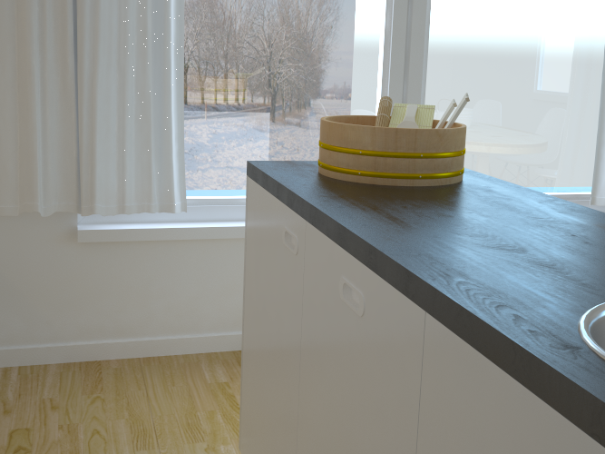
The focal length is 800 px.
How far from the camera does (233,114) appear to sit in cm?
331

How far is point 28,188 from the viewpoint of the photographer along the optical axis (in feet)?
9.70

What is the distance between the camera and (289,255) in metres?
1.80

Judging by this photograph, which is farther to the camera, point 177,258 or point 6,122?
point 177,258

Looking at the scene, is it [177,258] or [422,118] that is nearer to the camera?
[422,118]

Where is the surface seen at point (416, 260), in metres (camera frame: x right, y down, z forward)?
(0.17, 0.05, 1.21)

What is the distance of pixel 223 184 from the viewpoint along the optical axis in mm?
3364

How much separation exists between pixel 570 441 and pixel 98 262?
2.64m

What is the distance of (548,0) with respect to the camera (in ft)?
11.8

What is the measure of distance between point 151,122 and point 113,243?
52cm

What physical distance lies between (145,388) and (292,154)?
1.12 meters

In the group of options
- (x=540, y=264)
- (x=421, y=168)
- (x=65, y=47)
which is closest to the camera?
(x=540, y=264)

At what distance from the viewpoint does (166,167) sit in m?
3.09

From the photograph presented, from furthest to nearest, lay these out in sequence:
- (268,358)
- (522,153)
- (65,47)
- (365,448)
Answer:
(522,153) → (65,47) → (268,358) → (365,448)

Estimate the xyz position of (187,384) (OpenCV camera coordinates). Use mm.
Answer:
(-432, 590, 3078)

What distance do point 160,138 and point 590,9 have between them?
2.09 meters

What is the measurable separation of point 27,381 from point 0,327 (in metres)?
0.25

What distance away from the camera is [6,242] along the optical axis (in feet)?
10.1

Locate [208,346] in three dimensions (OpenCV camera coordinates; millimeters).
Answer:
(-391, 494, 3393)

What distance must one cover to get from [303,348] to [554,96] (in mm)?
2475

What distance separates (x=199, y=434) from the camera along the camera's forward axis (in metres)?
2.69

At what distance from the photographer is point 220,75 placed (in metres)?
3.26

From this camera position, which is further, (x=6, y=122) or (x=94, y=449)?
(x=6, y=122)
